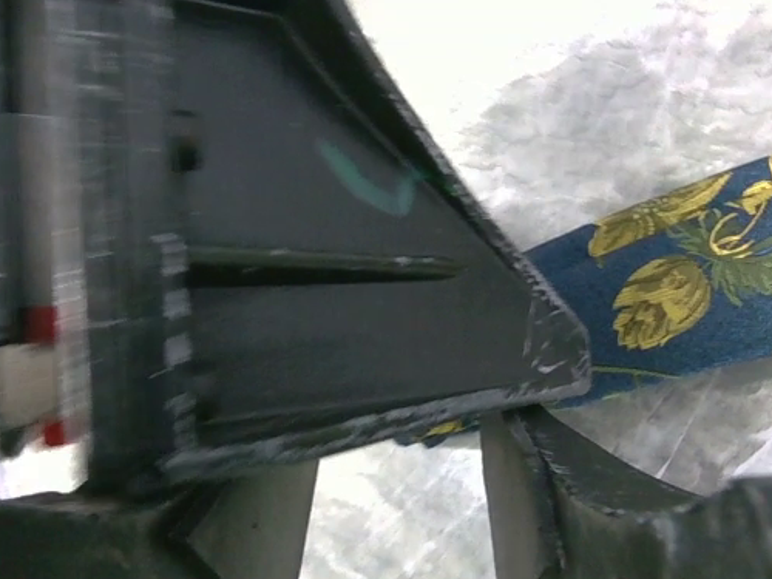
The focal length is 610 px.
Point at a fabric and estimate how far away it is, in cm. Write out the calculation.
Pixel: (768, 258)
Endpoints: (714, 176), (757, 357)
Size in the image = √((757 − 714)² + (357 − 176)²) = 186 px
True size ≈ 4.3 cm
Depth = focal length × true size / size in the image = 610 × 4.3 / 186 = 14.1 cm
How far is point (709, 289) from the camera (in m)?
0.135
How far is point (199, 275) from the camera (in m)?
0.075
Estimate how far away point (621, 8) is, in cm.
18.1
